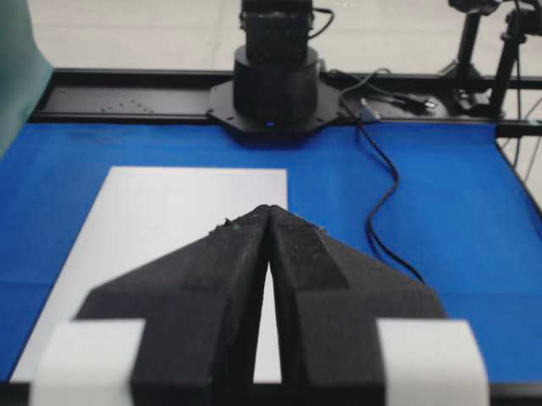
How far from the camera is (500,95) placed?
0.585m

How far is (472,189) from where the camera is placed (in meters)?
0.496

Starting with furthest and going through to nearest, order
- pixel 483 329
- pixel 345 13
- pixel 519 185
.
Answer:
pixel 345 13 > pixel 519 185 > pixel 483 329

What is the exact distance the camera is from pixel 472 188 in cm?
49.7

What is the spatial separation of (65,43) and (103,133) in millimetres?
685

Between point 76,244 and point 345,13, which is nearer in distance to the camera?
point 76,244

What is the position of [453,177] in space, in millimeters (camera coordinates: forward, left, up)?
(510, -182, 21)

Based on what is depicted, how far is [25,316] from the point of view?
359 mm

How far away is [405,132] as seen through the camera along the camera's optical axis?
0.572 m

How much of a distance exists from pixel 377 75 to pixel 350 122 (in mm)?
102

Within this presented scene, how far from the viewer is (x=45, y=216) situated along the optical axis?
0.444 meters

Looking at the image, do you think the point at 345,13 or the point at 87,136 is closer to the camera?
the point at 87,136

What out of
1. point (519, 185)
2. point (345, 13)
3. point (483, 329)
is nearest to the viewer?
point (483, 329)

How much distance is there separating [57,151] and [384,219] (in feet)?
1.031

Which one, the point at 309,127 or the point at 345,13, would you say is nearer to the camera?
the point at 309,127

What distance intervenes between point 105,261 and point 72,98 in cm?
26.6

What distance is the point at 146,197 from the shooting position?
1.531ft

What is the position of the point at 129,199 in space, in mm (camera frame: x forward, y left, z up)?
(464, 113, 0)

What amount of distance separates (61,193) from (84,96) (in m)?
0.170

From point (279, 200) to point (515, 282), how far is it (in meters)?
0.196

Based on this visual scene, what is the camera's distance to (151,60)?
106.5cm

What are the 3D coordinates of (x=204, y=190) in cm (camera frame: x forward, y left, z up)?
(47.5, 5.0, 0.8)

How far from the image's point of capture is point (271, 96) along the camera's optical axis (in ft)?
1.718
